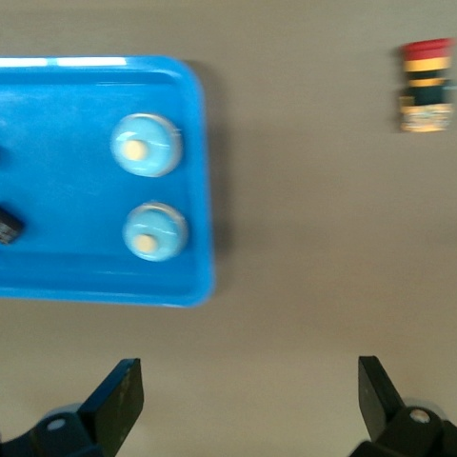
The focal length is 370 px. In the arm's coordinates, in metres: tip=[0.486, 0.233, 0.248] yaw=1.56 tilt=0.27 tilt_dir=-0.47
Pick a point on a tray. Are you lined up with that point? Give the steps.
Tray: pixel (73, 270)
Going straight down, the gripper lands at: (289, 204)
Gap right in the picture ~ -0.264 m
Gap up in the picture ~ -0.087 m
Picture right, in the arm's axes = (cos(yaw), sin(yaw)) = (cos(1.56), sin(1.56)) = (0.011, 1.000)
Picture up, in the arm's axes = (-sin(yaw), cos(yaw)) = (-1.000, 0.011)
Move = gap right * picture right + gap up * picture up = -0.264 * (0.011, 1.000) + (-0.087) * (-1.000, 0.011) = (0.084, -0.265) m
Goal = tip + move = (0.486, 0.233) + (0.084, -0.265) = (0.570, -0.032) m
Distance to move = sqrt(0.084**2 + (-0.265)**2) = 0.278 m
Lined up (within 0.02 m)? 0.278 >= 0.02, so no
